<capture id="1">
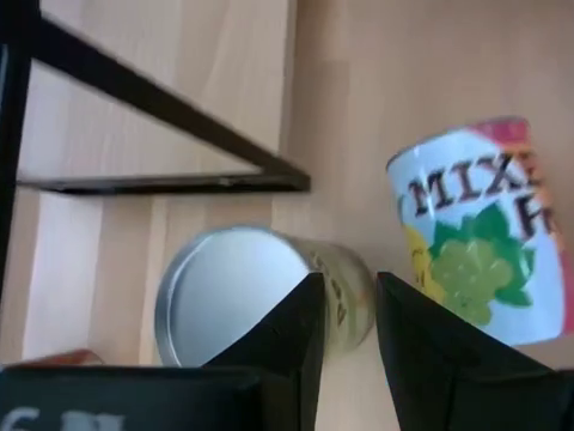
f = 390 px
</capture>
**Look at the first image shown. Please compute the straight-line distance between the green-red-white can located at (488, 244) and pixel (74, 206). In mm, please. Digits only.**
298

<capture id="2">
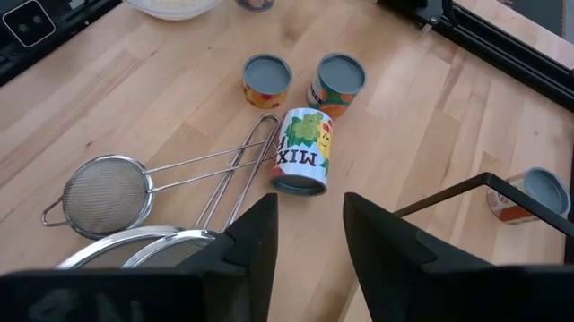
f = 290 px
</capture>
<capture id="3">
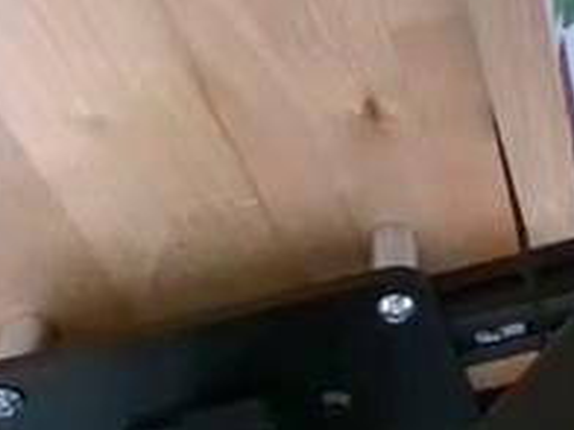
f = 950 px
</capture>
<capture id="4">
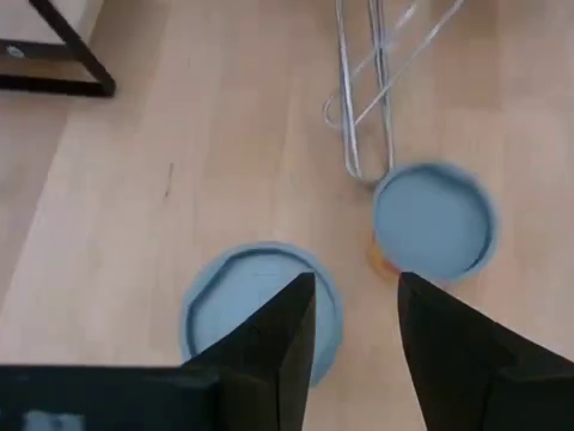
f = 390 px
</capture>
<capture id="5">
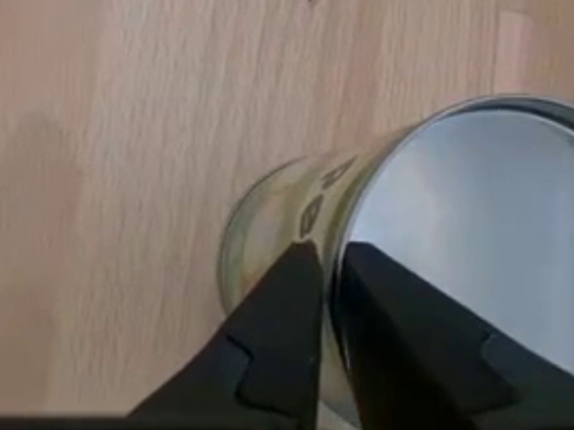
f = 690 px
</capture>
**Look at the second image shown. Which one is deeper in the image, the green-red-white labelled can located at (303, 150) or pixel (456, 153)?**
pixel (456, 153)

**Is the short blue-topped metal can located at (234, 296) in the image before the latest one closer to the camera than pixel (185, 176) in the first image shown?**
yes

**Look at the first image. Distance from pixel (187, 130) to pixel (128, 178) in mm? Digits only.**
124

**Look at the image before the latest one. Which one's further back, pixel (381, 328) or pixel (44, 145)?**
pixel (44, 145)

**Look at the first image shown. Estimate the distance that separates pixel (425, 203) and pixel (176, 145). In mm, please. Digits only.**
143

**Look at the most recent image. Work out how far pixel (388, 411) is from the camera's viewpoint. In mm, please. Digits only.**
83

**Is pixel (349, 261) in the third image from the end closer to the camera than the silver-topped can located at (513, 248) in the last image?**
no

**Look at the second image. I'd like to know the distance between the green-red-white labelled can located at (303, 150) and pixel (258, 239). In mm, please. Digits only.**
242

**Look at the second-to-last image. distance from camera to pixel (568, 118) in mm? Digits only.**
236

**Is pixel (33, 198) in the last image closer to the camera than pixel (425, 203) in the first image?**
no

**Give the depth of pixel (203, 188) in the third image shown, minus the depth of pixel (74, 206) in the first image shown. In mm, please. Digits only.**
-63

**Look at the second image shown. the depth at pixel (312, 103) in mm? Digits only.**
399

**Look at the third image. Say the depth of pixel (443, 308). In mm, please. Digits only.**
255

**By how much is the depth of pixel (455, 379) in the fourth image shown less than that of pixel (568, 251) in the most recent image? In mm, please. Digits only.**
59

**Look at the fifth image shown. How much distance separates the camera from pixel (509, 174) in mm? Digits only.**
125

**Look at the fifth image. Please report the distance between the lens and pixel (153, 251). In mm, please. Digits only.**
191

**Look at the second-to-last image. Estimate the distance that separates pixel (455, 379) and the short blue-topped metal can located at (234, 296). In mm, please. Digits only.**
105

